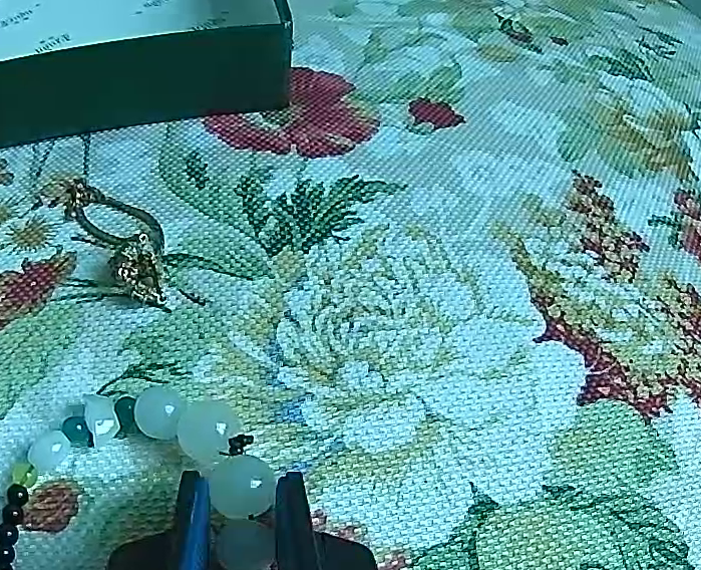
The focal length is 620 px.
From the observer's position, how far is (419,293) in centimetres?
17.1

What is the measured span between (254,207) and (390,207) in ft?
0.139

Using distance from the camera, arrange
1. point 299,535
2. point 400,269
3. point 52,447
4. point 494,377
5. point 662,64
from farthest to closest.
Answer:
point 662,64 → point 400,269 → point 494,377 → point 52,447 → point 299,535

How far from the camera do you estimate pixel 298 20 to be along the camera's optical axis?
27.5 cm

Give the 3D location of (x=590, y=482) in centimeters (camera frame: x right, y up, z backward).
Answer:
(6.1, -4.6, -13.9)

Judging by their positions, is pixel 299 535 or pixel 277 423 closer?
pixel 299 535

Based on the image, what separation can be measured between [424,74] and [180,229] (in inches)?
5.18

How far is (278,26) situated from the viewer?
0.193m

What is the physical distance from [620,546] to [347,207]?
0.407 feet

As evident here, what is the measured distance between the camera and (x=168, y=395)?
139mm

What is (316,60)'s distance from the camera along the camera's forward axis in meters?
0.249

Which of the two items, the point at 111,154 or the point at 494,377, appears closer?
the point at 494,377

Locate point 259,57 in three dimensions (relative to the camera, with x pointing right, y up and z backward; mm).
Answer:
(-29, 79, -202)

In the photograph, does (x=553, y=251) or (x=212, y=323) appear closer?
(x=212, y=323)

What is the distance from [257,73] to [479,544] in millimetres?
165

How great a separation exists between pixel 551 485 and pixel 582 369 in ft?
0.120

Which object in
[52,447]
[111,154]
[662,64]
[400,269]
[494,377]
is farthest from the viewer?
[662,64]

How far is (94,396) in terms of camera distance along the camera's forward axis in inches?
5.46

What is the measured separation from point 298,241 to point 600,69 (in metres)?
0.197

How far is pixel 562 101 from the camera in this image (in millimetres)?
252

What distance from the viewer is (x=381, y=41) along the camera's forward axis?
0.267 metres

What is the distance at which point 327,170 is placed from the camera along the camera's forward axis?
20.1 cm

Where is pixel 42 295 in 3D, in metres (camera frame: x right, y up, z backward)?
(-0.085, -0.002, -0.157)
